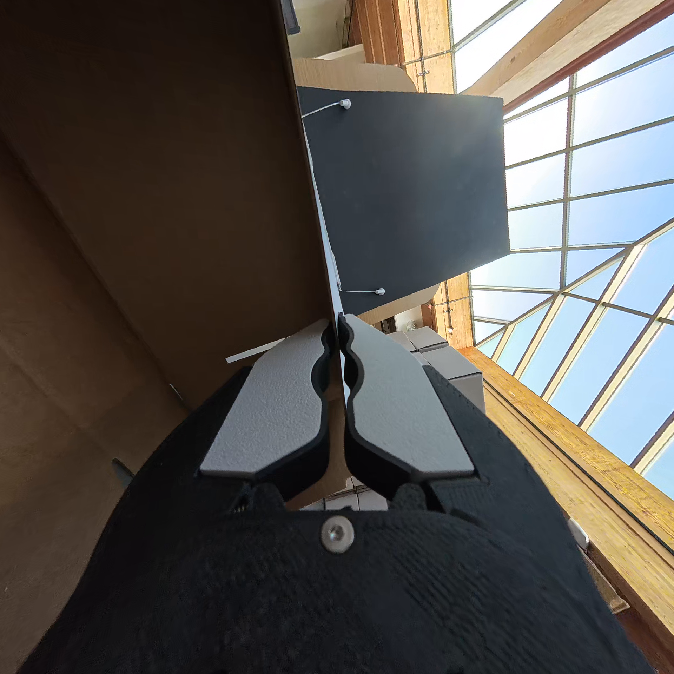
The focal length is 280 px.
Is pixel <480, 2> or pixel <154, 71> the nearer one? Pixel <154, 71>.
Is pixel <651, 339> or pixel <397, 147> the nearer one? Pixel <397, 147>.
Is pixel <39, 632> or pixel <460, 133> the nearer one? Pixel <39, 632>.
